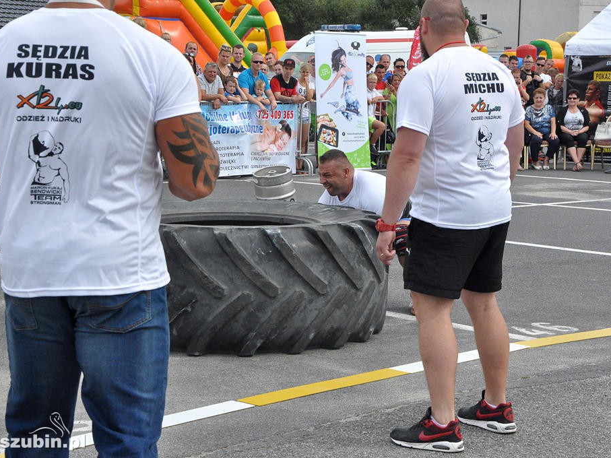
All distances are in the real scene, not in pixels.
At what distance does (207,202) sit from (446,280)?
3.04 metres

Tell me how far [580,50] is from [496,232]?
16.8m

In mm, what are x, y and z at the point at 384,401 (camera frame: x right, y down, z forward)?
(375, 822, 4352)

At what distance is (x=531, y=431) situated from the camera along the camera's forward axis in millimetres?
3966

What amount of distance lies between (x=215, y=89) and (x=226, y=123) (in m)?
0.60

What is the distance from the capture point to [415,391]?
4.51 meters

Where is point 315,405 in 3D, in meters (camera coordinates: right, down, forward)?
(0.05, 0.83, 4.28)

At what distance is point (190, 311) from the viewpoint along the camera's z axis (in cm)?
507

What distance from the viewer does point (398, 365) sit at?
197 inches

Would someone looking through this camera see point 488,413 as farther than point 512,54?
No

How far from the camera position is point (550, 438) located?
386 cm

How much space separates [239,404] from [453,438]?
108 centimetres

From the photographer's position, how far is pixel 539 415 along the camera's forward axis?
4.16 meters

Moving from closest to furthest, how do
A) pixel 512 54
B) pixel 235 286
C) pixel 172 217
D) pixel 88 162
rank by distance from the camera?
pixel 88 162 < pixel 235 286 < pixel 172 217 < pixel 512 54

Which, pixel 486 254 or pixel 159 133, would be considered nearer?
pixel 159 133

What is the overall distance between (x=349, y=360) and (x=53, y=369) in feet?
9.45

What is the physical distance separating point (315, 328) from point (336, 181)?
1.23m

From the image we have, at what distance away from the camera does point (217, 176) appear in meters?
2.58

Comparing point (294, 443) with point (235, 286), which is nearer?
point (294, 443)

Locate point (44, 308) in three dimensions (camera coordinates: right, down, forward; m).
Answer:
(-0.66, 0.20, 2.34)

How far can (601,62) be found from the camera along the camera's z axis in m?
19.4

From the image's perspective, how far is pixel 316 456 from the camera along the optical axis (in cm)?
362

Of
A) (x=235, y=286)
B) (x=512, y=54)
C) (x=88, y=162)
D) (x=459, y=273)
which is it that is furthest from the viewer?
(x=512, y=54)
